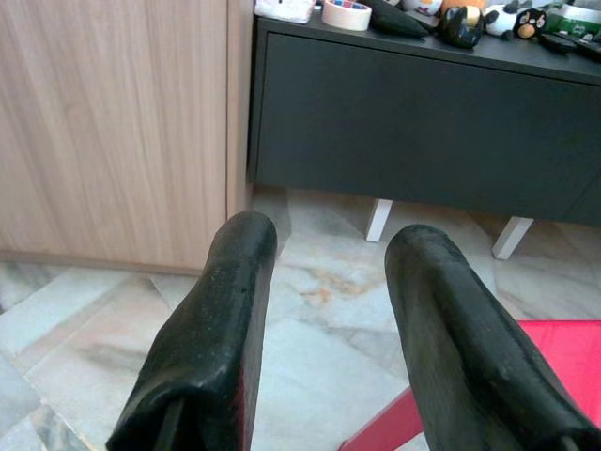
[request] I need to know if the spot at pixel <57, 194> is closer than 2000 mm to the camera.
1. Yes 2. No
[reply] 1
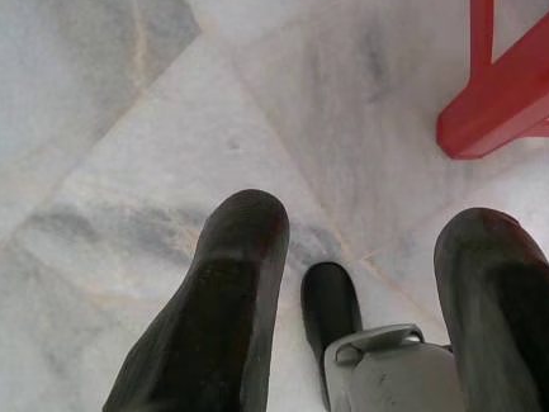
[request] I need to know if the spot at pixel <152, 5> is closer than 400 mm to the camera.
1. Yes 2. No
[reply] 2
